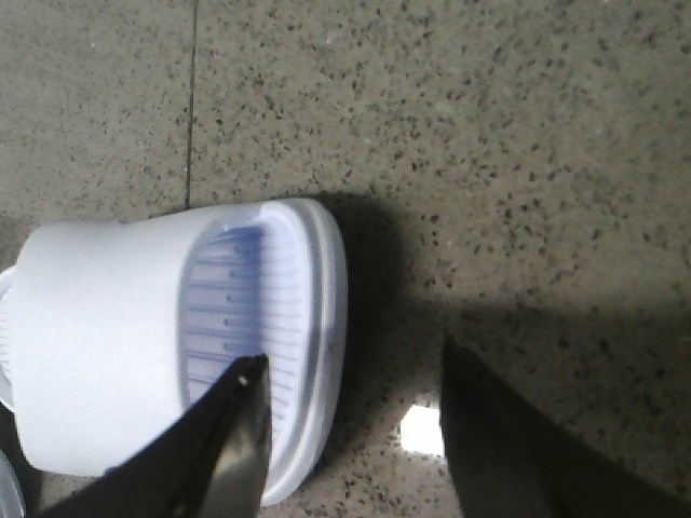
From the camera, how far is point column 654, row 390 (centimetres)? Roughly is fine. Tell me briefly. 12 cm from the camera.
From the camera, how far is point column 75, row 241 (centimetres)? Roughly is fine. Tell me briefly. 19 cm from the camera.
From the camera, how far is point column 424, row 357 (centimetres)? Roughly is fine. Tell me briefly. 16 cm from the camera.
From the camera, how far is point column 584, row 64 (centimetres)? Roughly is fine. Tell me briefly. 14 cm from the camera.
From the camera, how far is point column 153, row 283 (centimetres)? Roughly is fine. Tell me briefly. 16 cm from the camera.
